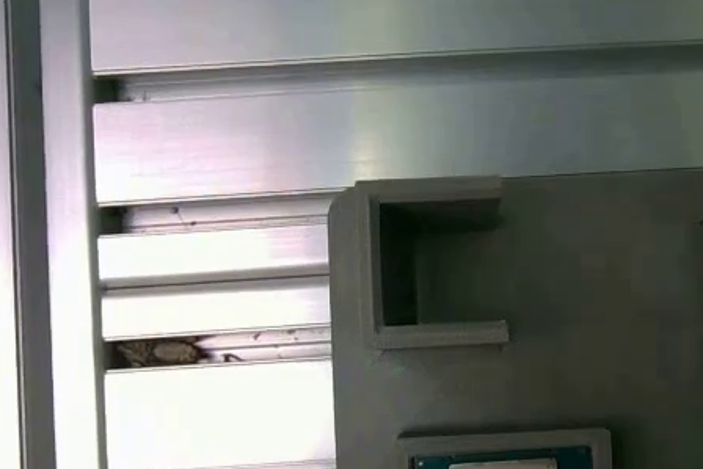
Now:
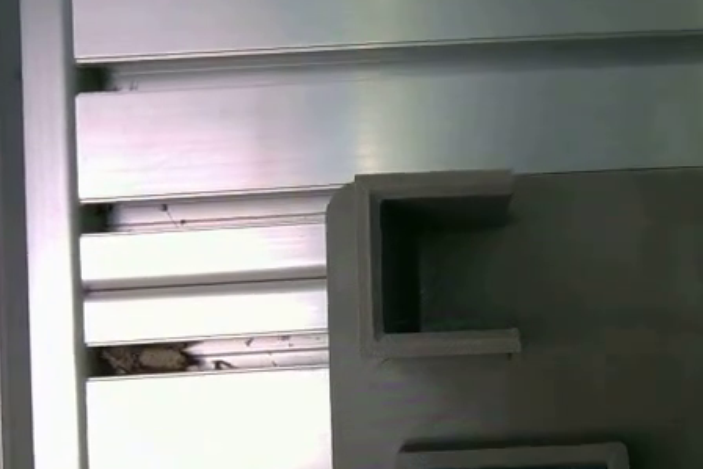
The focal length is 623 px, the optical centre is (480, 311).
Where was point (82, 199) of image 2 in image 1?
[99, 203]
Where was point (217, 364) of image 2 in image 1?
[226, 357]
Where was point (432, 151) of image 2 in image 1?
[427, 157]
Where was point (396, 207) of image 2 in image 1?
[393, 210]
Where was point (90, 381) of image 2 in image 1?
[108, 374]
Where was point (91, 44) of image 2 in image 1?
[107, 57]
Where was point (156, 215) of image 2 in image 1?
[168, 217]
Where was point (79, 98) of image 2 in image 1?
[96, 108]
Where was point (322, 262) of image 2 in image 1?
[325, 261]
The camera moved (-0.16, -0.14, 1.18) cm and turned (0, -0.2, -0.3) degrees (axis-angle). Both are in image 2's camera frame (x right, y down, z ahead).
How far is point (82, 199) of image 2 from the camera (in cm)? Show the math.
In image 1: (99, 203)
Lens distortion: small
Corrected for the turn = (99, 203) rotated by (0, 0.2, 0.3) degrees = (103, 201)
Parallax in x = 103 - 82 = 21 px
Pixels from centre = 103 - 480 = -377 px
Depth = (focal length * move right - pixels from centre * move ahead) / parallax = (623 * (-0.16) - (-377) * 1.18) / 21 = (-99.68 - (-444.86)) / 21 = 345.18 / 21 = 16.4 cm
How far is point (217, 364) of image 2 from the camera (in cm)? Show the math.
In image 1: (226, 357)
Lens distortion: small
Corrected for the turn = (226, 357) rotated by (0, 0.2, 0.3) degrees = (228, 356)
Parallax in x = 228 - 217 = 11 px
Pixels from centre = 228 - 480 = -252 px
Depth = (focal length * move right - pixels from centre * move ahead) / parallax = (623 * (-0.16) - (-252) * 1.18) / 11 = (-99.68 - (-297.36)) / 11 = 197.68 / 11 = 18.0 cm
